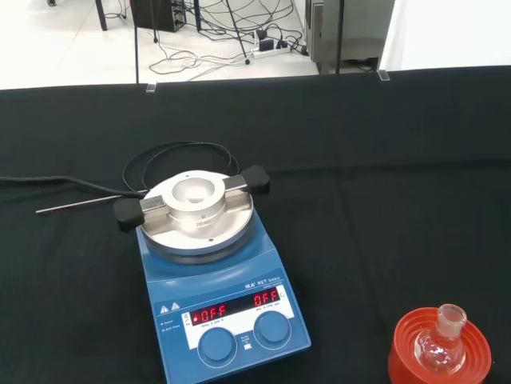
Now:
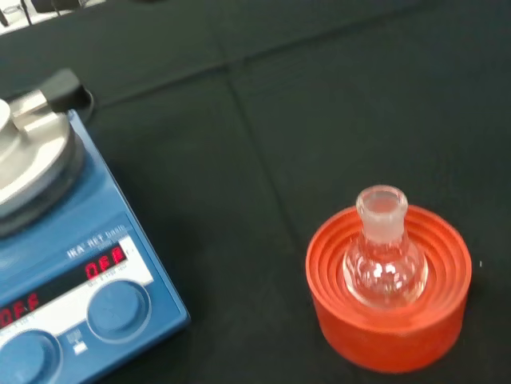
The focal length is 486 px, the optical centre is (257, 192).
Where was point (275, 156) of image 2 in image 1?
[369, 251]
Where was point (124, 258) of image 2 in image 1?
[278, 298]
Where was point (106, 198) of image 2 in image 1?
[269, 255]
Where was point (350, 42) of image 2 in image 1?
[431, 178]
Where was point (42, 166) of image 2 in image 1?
[238, 227]
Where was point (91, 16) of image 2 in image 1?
[234, 93]
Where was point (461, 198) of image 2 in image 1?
[489, 317]
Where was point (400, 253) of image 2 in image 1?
[452, 344]
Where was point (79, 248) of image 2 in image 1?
[252, 284]
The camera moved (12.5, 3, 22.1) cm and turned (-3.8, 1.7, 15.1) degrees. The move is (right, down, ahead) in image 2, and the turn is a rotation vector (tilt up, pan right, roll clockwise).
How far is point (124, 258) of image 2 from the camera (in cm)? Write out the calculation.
Same point in image 1: (278, 298)
Lens distortion: small
With the camera's turn undone = (278, 298) rotated by (3.8, -1.7, -15.1) degrees = (286, 258)
Disparity in x = 286 − 124 = 162 px
Pixels from centre = 286 − 257 = 29 px
Depth = (focal length × move right − pixels from centre × move ahead) ÷ disparity = (486 × 12.5 − 29 × 22.1) ÷ 162 = (6075 − 640.9) ÷ 162 = 5434.1 ÷ 162 = 33.5 cm
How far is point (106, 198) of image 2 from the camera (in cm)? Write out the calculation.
Same point in image 1: (269, 255)
Lens distortion: small
With the camera's turn undone = (269, 255) rotated by (3.8, -1.7, -15.1) degrees = (266, 219)
Disparity in x = 266 − 106 = 160 px
Pixels from centre = 266 − 257 = 9 px
Depth = (focal length × move right − pixels from centre × move ahead) ÷ disparity = (486 × 12.5 − 9 × 22.1) ÷ 160 = (6075 − 198.9) ÷ 160 = 5876.1 ÷ 160 = 36.7 cm
